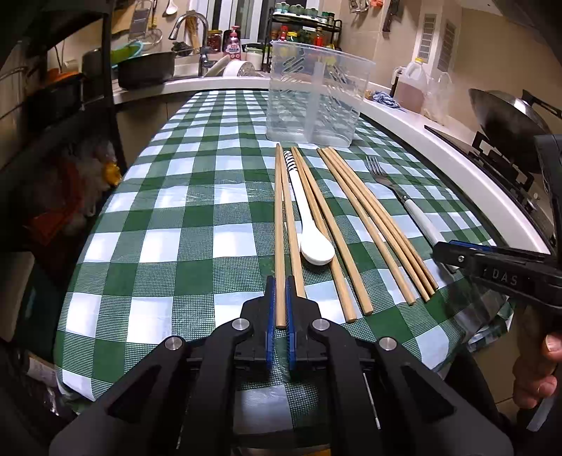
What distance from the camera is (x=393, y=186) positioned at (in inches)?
10.00

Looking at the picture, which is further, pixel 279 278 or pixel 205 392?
pixel 279 278

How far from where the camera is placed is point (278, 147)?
283 millimetres

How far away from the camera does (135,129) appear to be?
619 millimetres

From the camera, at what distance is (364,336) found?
0.367 feet

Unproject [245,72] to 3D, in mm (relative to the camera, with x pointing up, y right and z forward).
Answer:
(639, -147, 708)

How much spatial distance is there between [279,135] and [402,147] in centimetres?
28.5

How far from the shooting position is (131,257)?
0.13 meters

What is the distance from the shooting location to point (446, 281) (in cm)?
15.0

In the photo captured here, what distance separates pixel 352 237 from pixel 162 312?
0.499ft

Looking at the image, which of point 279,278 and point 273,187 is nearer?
point 279,278

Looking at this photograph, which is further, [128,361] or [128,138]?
[128,138]

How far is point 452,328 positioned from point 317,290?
0.12 m

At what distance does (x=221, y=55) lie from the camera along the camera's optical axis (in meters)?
0.88

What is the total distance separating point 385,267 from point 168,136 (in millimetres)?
356

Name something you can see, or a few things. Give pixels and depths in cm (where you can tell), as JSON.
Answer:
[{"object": "oil jug", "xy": [412, 87], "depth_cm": 61.3}, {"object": "clear divided plastic container", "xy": [316, 94]}, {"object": "wok", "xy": [505, 119]}, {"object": "white-handled fork", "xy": [404, 201], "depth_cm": 22.6}, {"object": "white spoon", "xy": [309, 224], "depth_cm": 17.1}, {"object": "dark shelf rack", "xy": [108, 76]}]

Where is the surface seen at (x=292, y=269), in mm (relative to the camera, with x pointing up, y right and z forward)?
(-28, 8, 144)

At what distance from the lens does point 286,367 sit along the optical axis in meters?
0.10
